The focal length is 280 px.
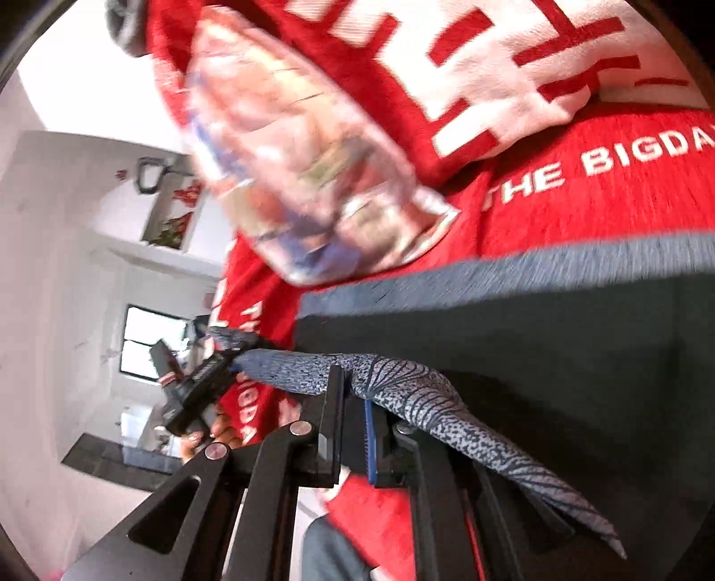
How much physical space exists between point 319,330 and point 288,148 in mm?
245

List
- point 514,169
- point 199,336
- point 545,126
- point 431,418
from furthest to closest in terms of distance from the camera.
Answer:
point 199,336
point 514,169
point 545,126
point 431,418

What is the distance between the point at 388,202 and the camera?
24.7 cm

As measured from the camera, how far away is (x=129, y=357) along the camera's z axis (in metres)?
2.93

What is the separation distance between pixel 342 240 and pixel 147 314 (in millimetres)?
3918

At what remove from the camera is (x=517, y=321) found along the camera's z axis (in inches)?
5.74

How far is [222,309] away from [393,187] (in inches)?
18.05

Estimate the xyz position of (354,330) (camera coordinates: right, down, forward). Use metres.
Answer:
(0.004, 0.028, 0.307)

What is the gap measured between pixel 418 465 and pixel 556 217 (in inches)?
7.93

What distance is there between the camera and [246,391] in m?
0.53

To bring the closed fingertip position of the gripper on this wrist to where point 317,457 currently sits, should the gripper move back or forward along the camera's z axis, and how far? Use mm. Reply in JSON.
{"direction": "back", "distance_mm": 60}

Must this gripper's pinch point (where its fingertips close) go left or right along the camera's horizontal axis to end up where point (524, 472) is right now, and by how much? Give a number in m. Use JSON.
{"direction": "right", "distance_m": 0.046}

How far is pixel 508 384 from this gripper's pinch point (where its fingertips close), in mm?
95

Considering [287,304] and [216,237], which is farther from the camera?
[216,237]

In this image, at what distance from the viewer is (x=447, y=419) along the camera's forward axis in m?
0.07

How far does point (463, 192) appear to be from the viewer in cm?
24.2

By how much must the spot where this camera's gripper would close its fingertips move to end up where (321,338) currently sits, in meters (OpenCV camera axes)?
(-0.040, 0.008, 0.243)

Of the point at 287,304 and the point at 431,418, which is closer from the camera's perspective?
the point at 431,418

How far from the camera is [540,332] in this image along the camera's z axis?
130 mm

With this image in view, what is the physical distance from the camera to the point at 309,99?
19.0 centimetres

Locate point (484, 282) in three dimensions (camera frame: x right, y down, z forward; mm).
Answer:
(92, -15, 171)

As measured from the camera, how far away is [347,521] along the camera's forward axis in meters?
0.24

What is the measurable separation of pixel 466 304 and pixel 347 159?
16.1cm

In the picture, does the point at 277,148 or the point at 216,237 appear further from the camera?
the point at 216,237

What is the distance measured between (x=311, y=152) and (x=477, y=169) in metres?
0.16

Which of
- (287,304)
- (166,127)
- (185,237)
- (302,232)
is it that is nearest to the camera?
(302,232)

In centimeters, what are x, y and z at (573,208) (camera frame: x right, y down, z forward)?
(16.8, -7.3, 14.6)
